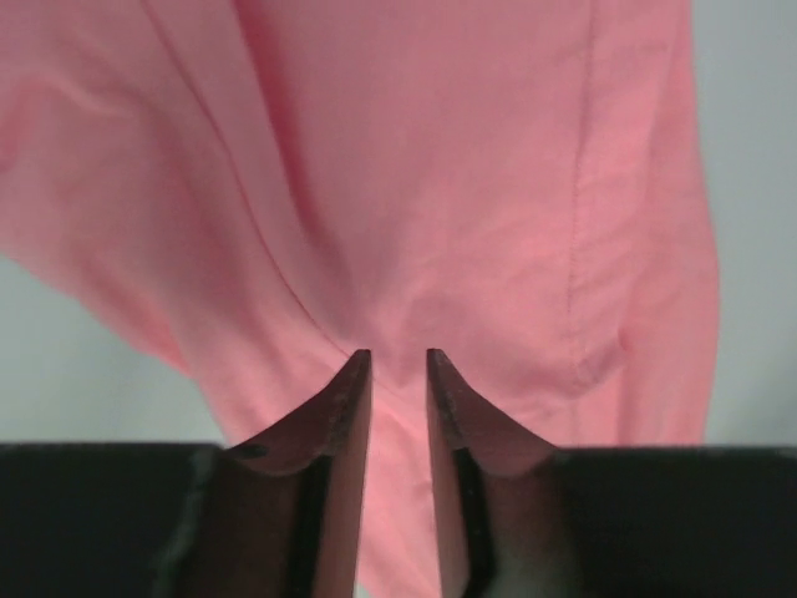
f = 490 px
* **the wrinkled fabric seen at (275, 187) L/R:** Left.
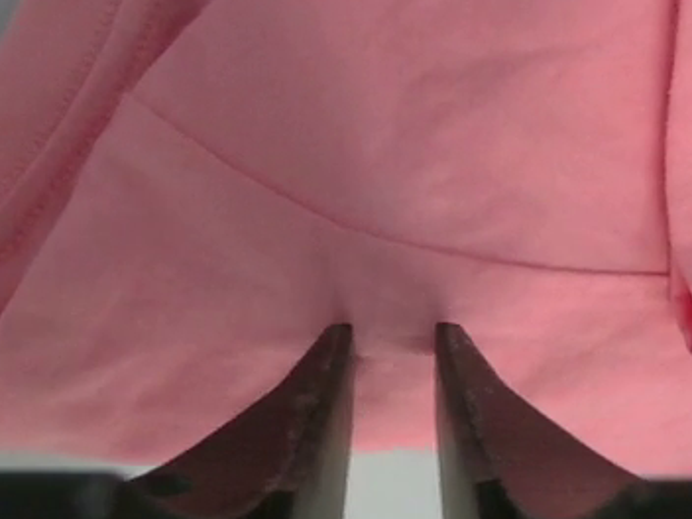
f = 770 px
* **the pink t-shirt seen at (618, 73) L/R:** Right.
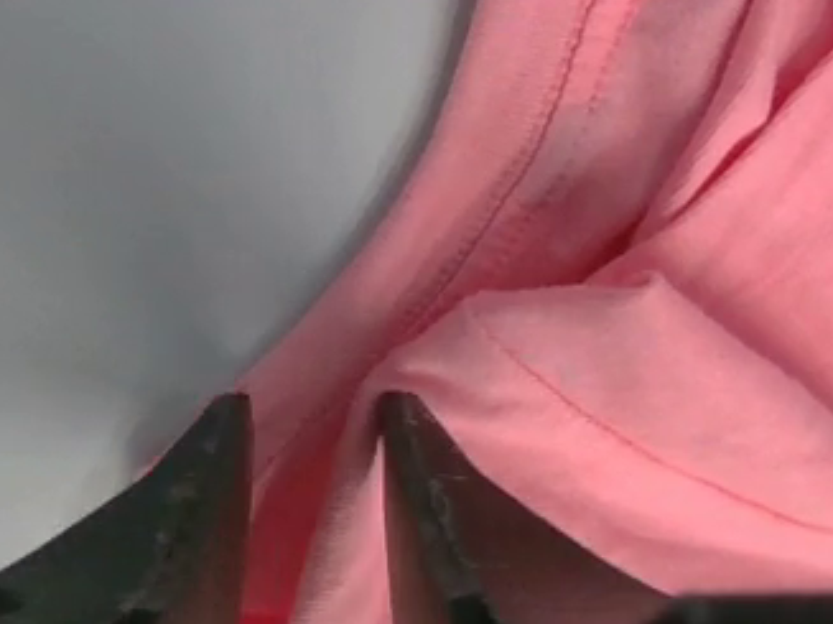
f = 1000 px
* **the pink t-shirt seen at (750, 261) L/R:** Right.
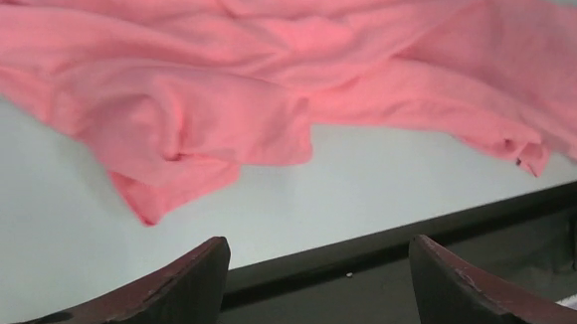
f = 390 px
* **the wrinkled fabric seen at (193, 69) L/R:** Left.
